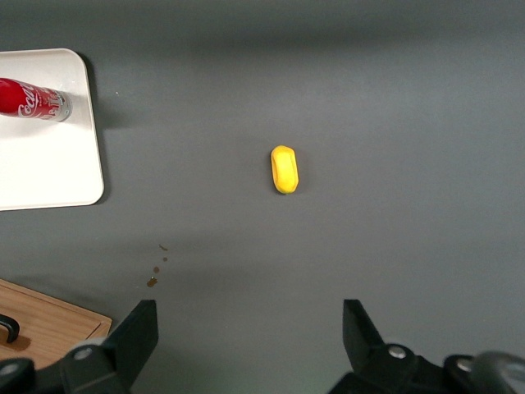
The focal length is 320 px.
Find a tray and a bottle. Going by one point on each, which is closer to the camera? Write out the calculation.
Tray: at (50, 160), depth ≈ 56.1 cm
Bottle: at (22, 100), depth ≈ 44.1 cm
Compare the depths: 44.1 < 56.1
Answer: bottle
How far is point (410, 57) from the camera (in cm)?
54.5
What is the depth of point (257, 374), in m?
0.641
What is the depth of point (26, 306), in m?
0.553
